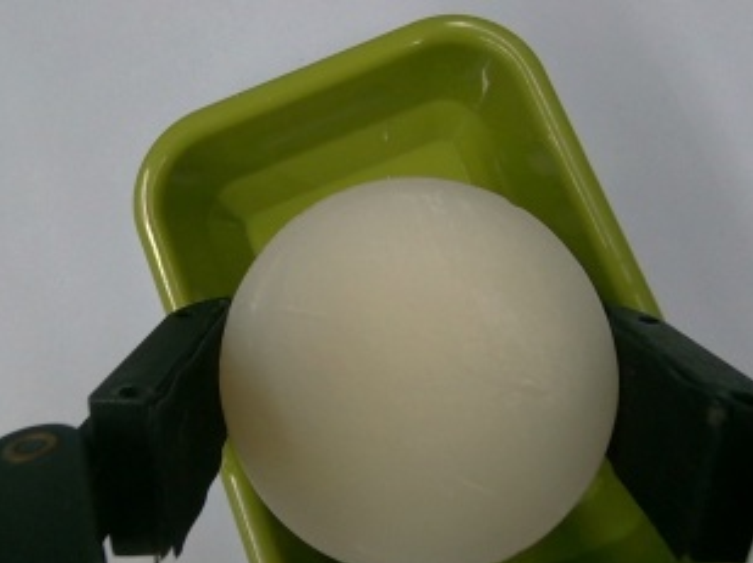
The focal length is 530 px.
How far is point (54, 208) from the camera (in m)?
0.152
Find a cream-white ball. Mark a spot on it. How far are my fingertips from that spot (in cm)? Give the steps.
Where the fingertips would meet: pixel (396, 323), depth ~ 11.2 cm
Cream-white ball: pixel (417, 364), depth ~ 7.3 cm
Ahead = object depth - fingertip depth = 7.3 - 11.2 = -3.9 cm
Right of the fingertips ~ 0.0 cm
Down from the fingertips ~ 0.3 cm
Total distance = sqrt(ahead**2 + right**2 + down**2) = sqrt((-3.9)**2 + 0.0**2 + 0.3**2) = 3.9 cm
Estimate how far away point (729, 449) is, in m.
0.064
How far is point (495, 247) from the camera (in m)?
0.074
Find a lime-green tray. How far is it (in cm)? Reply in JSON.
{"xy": [430, 103], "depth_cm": 12.8}
